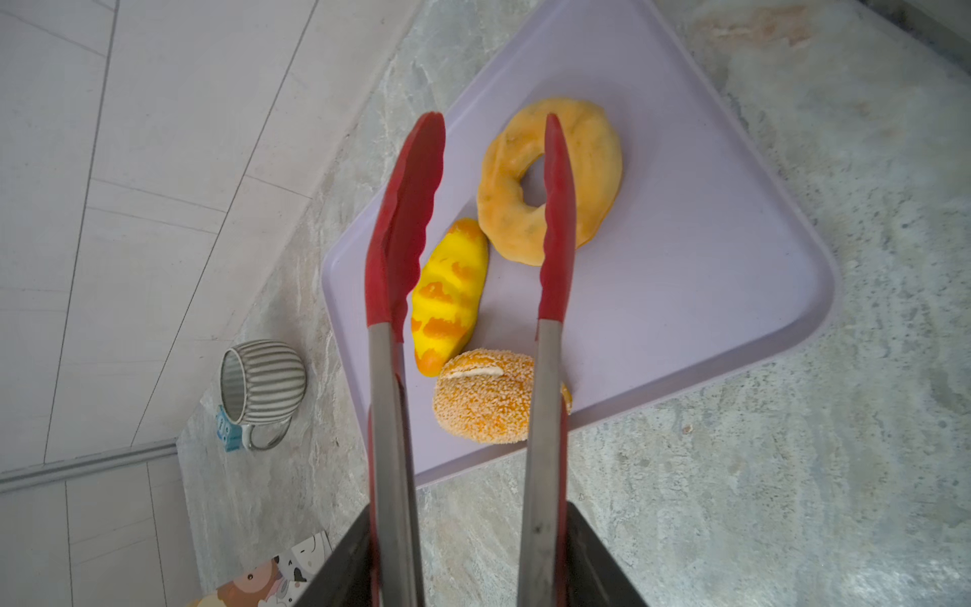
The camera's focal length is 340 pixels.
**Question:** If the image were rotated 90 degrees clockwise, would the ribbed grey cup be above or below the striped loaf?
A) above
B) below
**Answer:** A

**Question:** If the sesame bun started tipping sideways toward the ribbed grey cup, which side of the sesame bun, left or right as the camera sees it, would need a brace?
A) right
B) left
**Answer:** B

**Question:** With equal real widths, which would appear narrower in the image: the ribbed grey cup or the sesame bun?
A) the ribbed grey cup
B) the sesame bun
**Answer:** A

